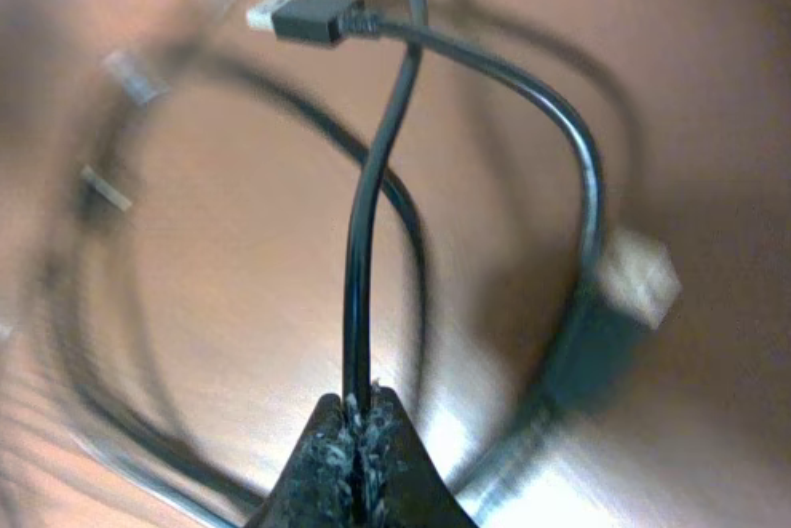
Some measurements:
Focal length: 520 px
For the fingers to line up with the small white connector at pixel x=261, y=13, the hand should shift 3.1 centimetres left.
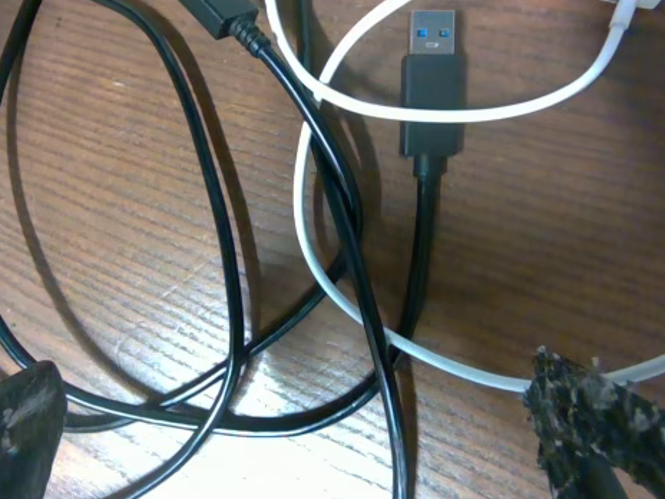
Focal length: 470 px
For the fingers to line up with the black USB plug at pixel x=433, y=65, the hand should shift 3.9 centimetres right.
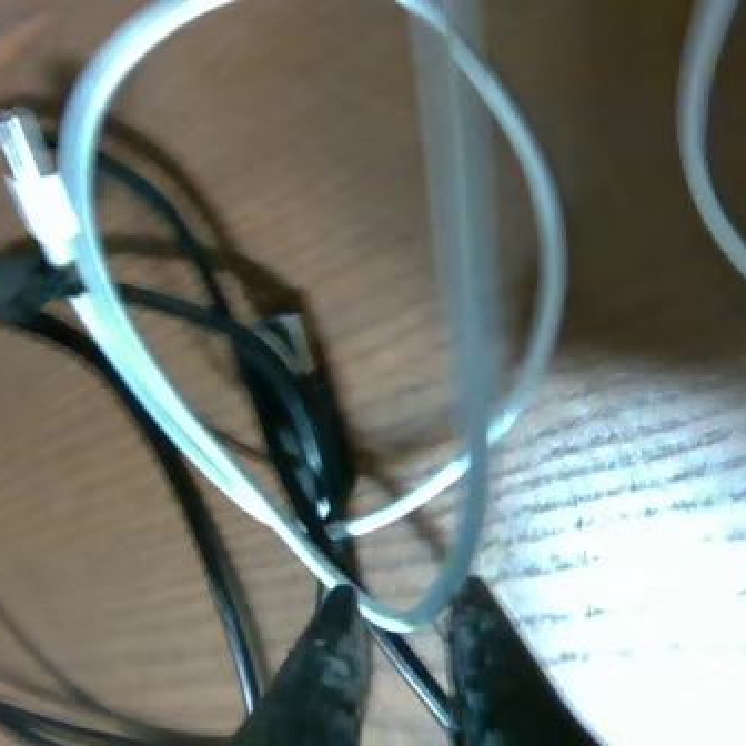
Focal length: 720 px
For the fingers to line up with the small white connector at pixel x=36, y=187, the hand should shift 7.7 centimetres left.
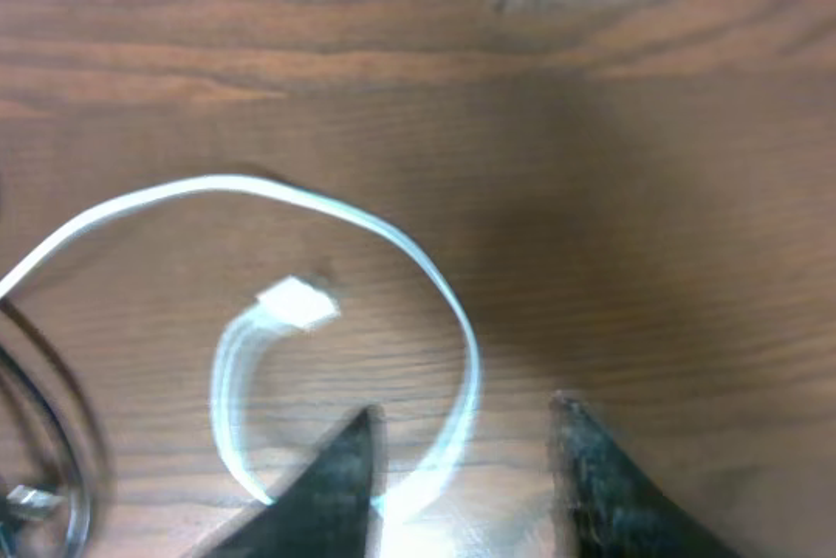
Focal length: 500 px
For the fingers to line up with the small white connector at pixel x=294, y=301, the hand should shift 7.1 centimetres left.
